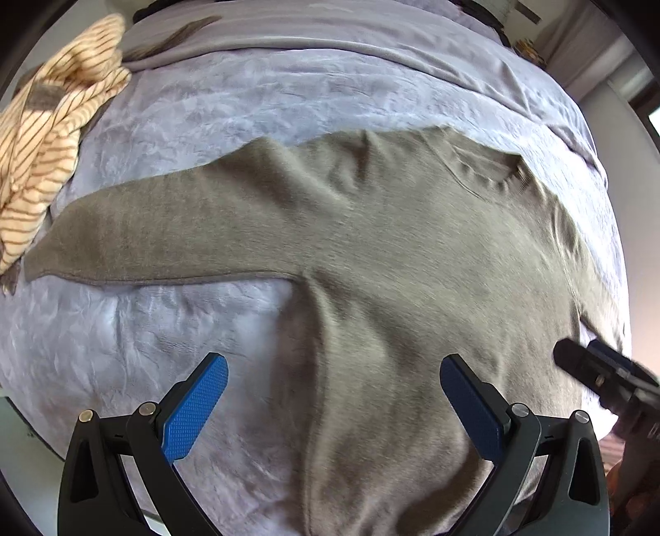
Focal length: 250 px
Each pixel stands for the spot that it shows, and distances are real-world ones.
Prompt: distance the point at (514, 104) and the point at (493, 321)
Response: 19.8 inches

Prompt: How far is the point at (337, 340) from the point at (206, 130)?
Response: 11.2 inches

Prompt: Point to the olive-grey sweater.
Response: (413, 256)

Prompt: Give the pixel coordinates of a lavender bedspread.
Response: (165, 322)

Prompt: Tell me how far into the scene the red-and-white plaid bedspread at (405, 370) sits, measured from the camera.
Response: Can't see any red-and-white plaid bedspread

